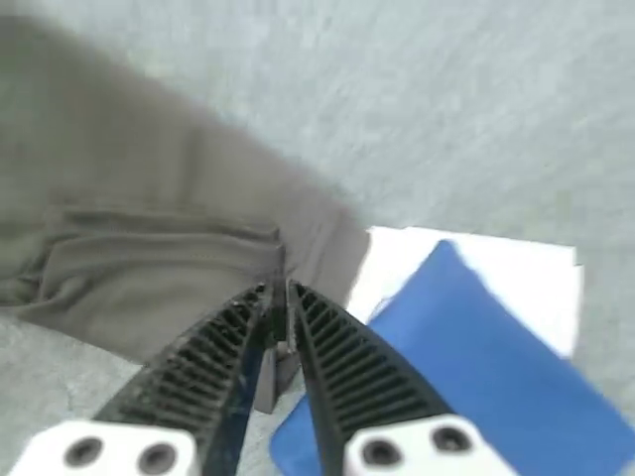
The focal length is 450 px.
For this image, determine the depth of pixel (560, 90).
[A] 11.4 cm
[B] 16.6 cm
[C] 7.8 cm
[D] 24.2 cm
[D] 24.2 cm
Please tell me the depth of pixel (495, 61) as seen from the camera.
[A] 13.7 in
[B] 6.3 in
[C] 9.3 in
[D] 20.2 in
[C] 9.3 in
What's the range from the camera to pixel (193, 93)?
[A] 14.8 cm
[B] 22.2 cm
[B] 22.2 cm
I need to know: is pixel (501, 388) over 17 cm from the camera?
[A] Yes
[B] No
[A] Yes
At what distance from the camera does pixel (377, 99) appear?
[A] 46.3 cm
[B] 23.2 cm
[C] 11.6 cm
[B] 23.2 cm
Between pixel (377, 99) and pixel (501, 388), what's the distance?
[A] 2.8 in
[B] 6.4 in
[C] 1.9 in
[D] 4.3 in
[B] 6.4 in
